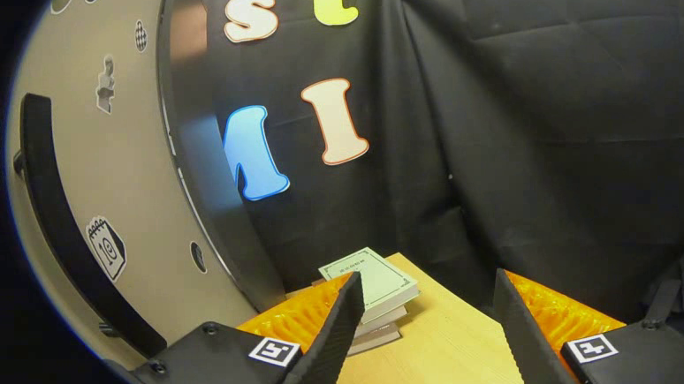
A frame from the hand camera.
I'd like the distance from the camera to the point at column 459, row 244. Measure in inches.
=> 37.2 in
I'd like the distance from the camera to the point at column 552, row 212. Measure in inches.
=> 24.6 in
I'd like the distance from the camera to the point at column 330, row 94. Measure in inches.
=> 34.6 in
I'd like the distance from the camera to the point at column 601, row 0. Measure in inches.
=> 11.5 in
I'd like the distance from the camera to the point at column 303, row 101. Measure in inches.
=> 34.2 in
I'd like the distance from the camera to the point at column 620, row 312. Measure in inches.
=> 19.2 in
